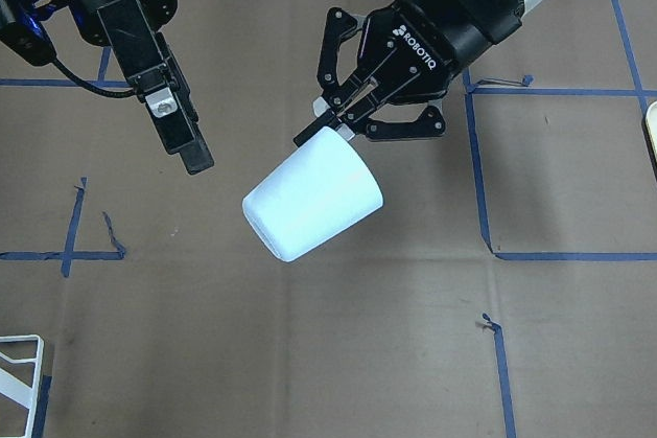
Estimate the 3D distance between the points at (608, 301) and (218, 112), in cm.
53.0
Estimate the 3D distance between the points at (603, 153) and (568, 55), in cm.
16.0
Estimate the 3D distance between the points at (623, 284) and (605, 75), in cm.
30.0
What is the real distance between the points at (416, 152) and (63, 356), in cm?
47.5
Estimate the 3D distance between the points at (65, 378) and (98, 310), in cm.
7.8
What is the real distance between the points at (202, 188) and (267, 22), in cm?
26.7
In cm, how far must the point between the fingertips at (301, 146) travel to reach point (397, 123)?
7.5
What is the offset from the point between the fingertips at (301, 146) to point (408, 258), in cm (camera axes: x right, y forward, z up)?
10.9, 30.7, -13.2
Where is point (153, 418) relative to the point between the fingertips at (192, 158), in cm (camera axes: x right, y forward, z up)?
-8.9, 22.7, -27.3
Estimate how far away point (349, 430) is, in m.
0.76
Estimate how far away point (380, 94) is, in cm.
53.8
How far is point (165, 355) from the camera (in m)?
0.79
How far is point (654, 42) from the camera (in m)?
1.04
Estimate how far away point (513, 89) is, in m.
0.99
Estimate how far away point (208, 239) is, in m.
0.86
